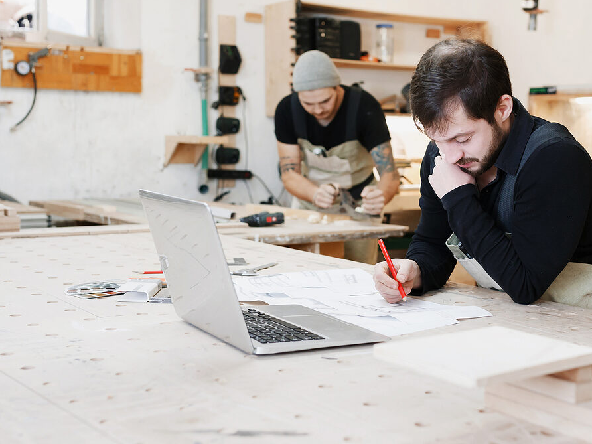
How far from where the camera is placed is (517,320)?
1518 mm

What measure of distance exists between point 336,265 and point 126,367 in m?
1.04

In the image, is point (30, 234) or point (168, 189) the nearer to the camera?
point (30, 234)

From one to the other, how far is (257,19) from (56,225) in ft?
6.73

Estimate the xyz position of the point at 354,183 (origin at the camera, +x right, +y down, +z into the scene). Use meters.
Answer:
(0.30, -0.20, 4.13)

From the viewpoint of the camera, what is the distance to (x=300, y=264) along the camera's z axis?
222 cm

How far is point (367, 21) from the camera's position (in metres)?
5.93

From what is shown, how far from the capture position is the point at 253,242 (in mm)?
2685

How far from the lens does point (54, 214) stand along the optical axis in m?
4.55

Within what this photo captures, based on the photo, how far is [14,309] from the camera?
5.31 ft

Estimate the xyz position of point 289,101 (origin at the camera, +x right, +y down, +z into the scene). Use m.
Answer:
(-0.03, -0.62, 4.13)

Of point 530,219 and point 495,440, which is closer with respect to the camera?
point 495,440

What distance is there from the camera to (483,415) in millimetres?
983

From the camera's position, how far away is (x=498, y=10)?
6206 millimetres

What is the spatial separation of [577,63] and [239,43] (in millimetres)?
2432

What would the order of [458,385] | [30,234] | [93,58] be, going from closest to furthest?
[458,385], [30,234], [93,58]

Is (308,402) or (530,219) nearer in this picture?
(308,402)

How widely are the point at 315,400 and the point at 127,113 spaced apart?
4493 mm

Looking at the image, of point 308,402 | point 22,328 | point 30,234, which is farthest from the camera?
point 30,234

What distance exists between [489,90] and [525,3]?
15.3ft

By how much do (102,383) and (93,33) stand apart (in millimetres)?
4791

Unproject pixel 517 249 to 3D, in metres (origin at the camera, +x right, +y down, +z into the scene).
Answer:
(0.45, 0.06, 1.64)

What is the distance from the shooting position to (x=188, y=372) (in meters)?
1.18
